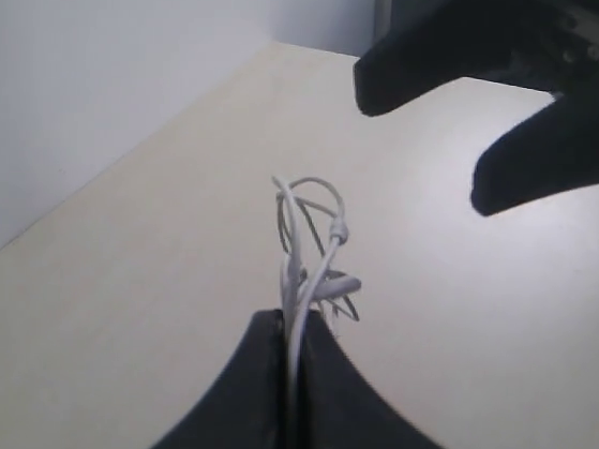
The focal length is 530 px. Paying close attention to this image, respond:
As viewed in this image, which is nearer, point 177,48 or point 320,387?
point 320,387

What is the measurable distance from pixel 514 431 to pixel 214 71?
2.390 ft

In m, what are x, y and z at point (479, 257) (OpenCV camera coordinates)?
(0.206, 0.038, 0.616)

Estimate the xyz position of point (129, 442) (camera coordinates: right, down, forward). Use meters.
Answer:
(-0.152, 0.193, 0.475)

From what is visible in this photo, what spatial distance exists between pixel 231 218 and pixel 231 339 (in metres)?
0.19

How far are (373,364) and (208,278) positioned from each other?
21.2cm

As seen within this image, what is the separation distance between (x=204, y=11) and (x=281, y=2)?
25.3 centimetres

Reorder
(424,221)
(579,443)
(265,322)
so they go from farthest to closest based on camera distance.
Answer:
(424,221) > (579,443) > (265,322)

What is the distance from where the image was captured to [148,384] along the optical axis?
0.52m

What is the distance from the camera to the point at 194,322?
0.57 m

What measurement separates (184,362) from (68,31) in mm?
428

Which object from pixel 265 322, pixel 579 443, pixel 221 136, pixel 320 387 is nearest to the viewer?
pixel 320 387

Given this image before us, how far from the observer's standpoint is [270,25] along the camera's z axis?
1.05 meters

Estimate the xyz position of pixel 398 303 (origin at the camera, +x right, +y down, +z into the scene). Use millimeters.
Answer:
(105, 85, 572)

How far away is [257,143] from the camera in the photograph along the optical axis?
80.7 cm

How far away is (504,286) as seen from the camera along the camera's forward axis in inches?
23.02

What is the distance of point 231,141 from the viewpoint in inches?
32.01

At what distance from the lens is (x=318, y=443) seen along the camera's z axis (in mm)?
70

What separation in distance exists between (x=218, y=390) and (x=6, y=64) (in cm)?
63.0

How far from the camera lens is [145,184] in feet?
2.44

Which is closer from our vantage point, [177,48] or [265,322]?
[265,322]

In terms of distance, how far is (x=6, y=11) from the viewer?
0.56 meters

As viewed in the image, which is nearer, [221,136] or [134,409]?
[134,409]
